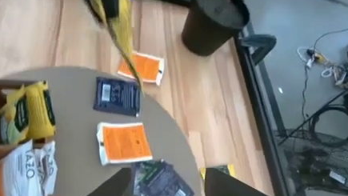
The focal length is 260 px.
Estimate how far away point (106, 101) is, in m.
0.420
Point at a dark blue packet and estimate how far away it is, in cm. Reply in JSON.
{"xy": [116, 94], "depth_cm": 43.1}
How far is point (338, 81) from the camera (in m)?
2.232
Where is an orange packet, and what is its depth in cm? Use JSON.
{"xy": [123, 141], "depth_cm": 39.9}
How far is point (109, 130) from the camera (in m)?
0.399
